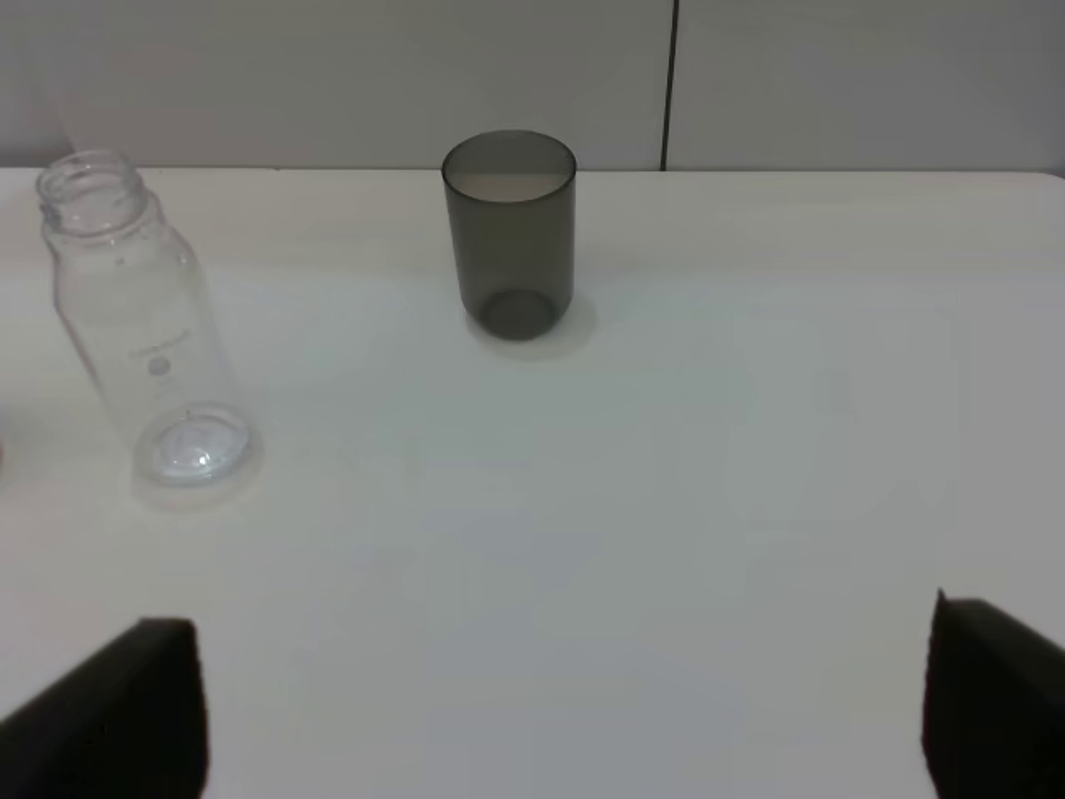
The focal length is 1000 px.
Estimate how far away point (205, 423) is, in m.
0.49
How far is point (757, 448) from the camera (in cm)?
47.9
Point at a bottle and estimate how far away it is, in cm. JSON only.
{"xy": [147, 342], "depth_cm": 43.4}
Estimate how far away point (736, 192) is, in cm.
62.6
